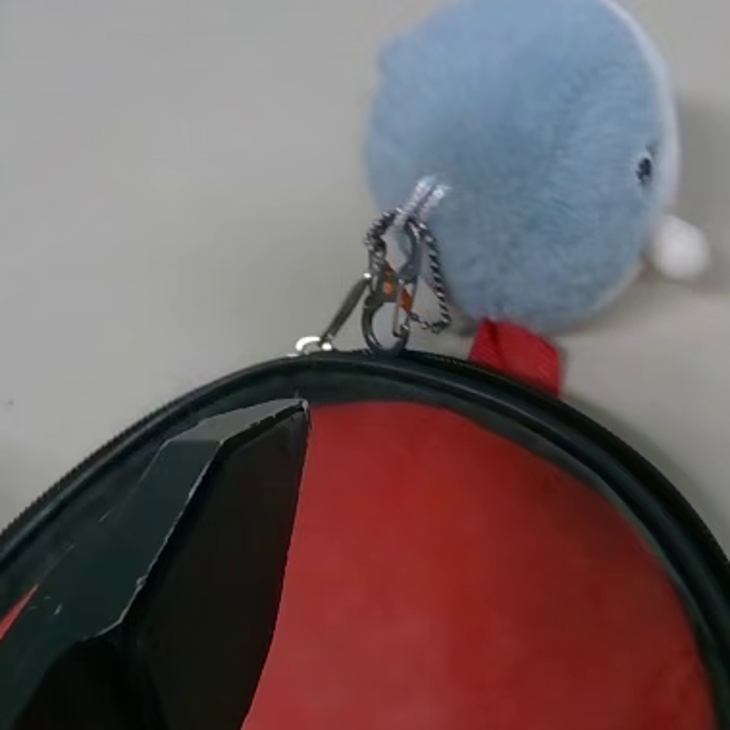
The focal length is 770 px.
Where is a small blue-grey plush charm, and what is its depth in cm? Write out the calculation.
Position in the image: (526, 234)
Edges: (428, 18), (634, 272)
Apparent span = sqrt((634 - 428)**2 + (272 - 18)**2) = 327 px
Actual span ~ 7.6 cm
Depth = focal length * actual span / apparent span = 770 * 7.6 / 327 = 17.9 cm
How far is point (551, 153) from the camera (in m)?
0.164
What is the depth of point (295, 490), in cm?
9.8
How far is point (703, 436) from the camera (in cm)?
17.2
